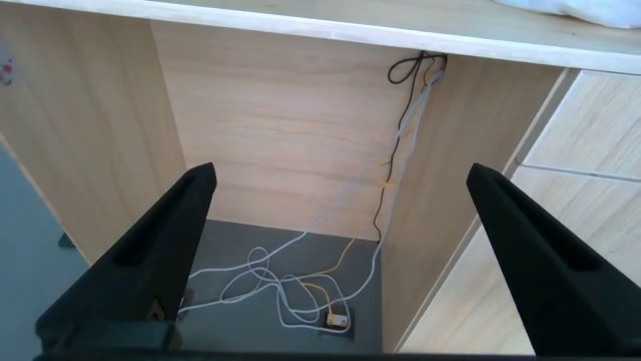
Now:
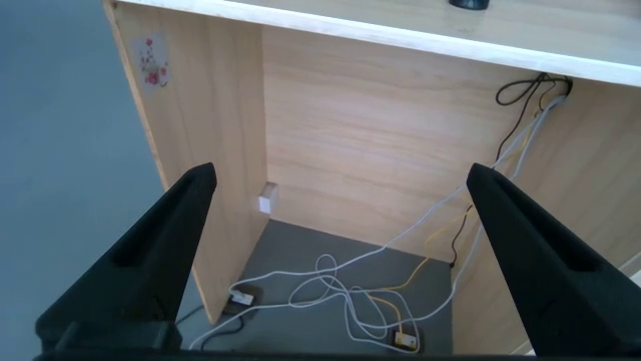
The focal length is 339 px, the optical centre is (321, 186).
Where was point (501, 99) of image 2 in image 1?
[393, 78]
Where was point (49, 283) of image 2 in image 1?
out of view
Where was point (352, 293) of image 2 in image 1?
[284, 282]
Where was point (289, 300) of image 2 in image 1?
[221, 297]
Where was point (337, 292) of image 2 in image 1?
[268, 283]
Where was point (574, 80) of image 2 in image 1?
[448, 56]
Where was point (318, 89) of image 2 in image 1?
[220, 82]
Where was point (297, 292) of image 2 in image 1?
[229, 288]
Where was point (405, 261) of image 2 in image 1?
[333, 244]
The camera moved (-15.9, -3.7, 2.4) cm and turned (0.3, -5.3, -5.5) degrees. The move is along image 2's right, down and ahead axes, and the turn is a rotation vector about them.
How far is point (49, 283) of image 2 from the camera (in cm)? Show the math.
Match in image 1: out of view, so can't triangulate
Depth ≈ 120.4 cm
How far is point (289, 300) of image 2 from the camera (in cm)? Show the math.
Match in image 1: (221, 297)
Lens distortion: small
Without the rotation = (221, 297) rotated by (-0.3, 5.3, 5.5) degrees = (244, 288)
Parallax in x = 244 - 289 = -45 px
Pixels from centre = 244 - 321 = -77 px
Depth = (focal length × move right - pixels from centre × move ahead) / parallax = (339 × (-15.9) - (-77) × 2.4) / (-45) = (-5390.1 - (-184.8)) / (-45) = -5205.3 / (-45) = 115.7 cm
